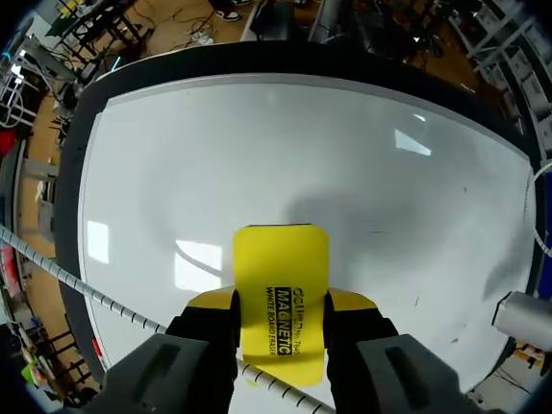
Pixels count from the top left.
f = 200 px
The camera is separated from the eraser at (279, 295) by 3.6in.
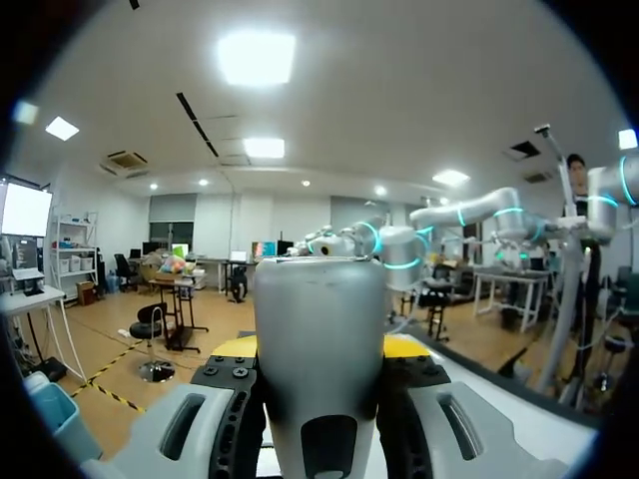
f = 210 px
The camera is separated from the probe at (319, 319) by 2.6in.
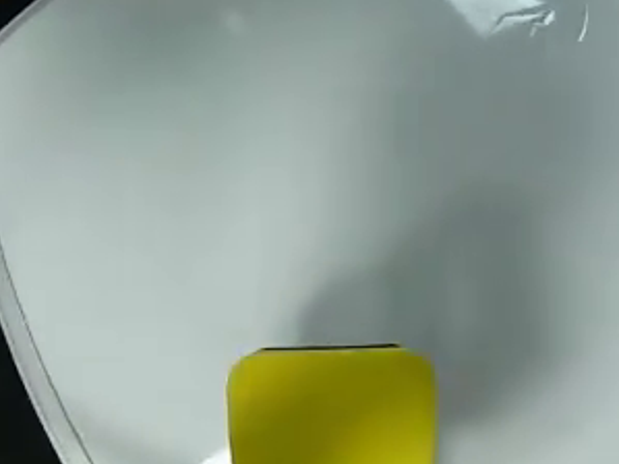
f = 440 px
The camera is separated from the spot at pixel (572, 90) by 6.6in.
